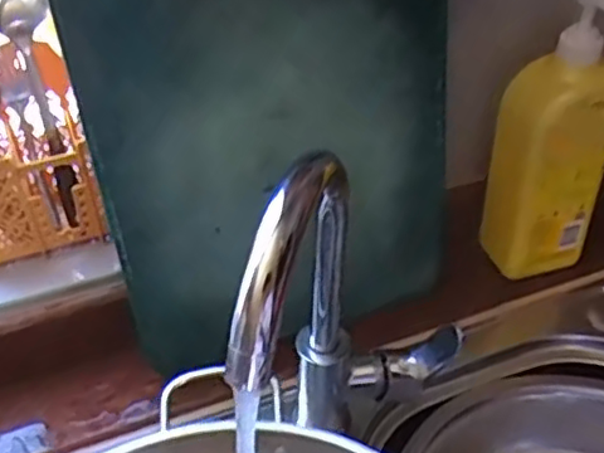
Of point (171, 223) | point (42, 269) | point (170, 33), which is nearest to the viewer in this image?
point (170, 33)

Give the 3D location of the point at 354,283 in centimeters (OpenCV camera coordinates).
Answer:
(4.7, 5.2, 66.5)

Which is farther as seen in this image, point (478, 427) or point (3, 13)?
point (478, 427)

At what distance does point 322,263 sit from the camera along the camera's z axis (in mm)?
514

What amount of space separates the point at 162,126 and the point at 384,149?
0.646 feet

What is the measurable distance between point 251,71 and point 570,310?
1.314ft

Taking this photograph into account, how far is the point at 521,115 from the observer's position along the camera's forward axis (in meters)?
0.658

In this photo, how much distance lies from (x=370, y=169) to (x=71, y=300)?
290mm

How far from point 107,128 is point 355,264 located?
246 mm

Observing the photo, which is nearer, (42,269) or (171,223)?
(171,223)

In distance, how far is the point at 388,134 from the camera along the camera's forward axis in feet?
2.094

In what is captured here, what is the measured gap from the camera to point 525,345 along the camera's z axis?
714 mm

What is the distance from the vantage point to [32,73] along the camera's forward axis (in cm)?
63.0

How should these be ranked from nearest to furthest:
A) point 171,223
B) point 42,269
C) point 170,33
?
point 170,33 < point 171,223 < point 42,269

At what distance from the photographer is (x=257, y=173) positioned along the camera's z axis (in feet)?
1.991

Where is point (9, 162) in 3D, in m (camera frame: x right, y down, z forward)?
(-0.243, -0.053, 0.600)

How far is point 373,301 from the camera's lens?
691 mm

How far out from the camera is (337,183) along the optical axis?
44.6 cm

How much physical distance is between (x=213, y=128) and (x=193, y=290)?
0.449 ft

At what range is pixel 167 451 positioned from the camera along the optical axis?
551 mm

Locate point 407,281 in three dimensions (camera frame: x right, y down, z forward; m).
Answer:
(0.099, 0.052, 0.698)

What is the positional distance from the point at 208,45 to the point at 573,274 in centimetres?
44.6
